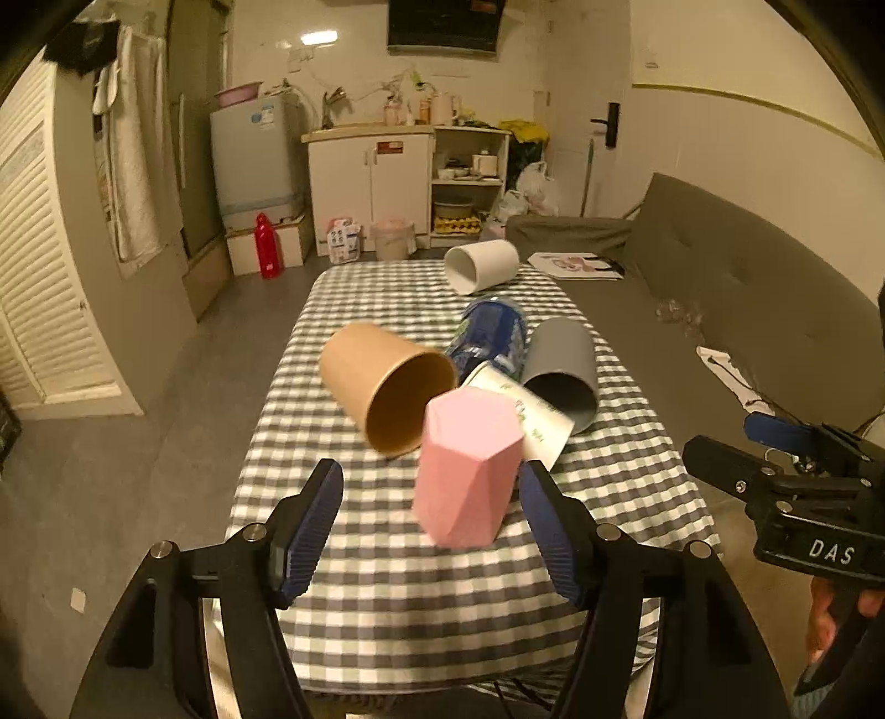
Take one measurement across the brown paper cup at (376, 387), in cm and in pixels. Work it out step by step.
Physical size ≈ 6.9 cm
Edge pixels: (355, 422), (406, 339)
Size in pixels = √((406 - 355)² + (422 - 339)²) = 97 px
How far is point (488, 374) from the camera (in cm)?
24.2
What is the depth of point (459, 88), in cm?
167.2
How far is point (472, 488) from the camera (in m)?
0.165
